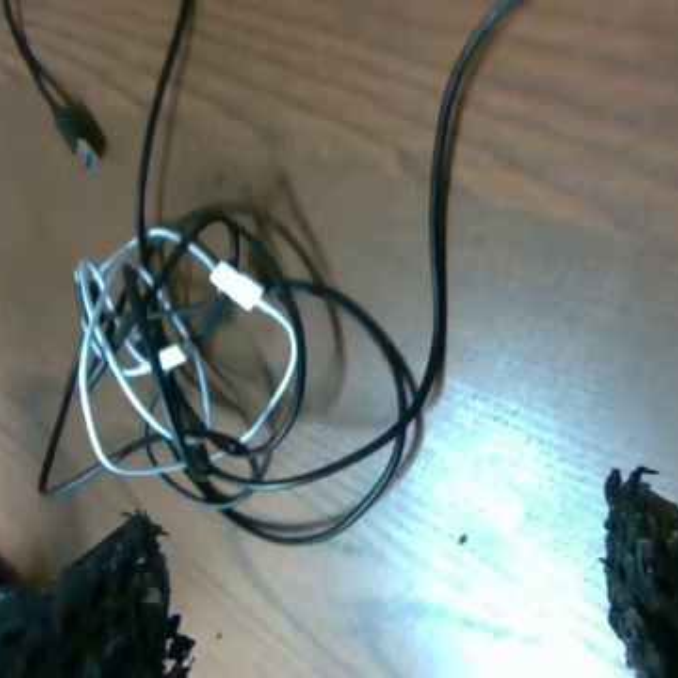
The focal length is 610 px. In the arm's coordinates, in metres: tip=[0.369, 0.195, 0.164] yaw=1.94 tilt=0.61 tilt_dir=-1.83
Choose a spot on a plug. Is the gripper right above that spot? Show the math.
Plug: at (78, 125)
Where the gripper would land: (583, 392)
Offset right in the picture ≈ -0.297 m
Offset up in the picture ≈ 0.139 m
Picture right, in the arm's axes = (cos(yaw), sin(yaw)) = (cos(1.94), sin(1.94)) = (-0.361, 0.933)
Picture up, in the arm's axes = (-sin(yaw), cos(yaw)) = (-0.933, -0.361)
Move = offset right × picture right + offset up × picture up = -0.297 × (-0.361, 0.933) + 0.139 × (-0.933, -0.361) = (-0.022, -0.327) m
Goal = tip + move = (0.369, 0.195) + (-0.022, -0.327) = (0.347, -0.132) m
Length of the move = √((-0.022)² + (-0.327)²) = 0.328 m
Lined up (within 0.02 m)? 0.328 ≥ 0.02, so no
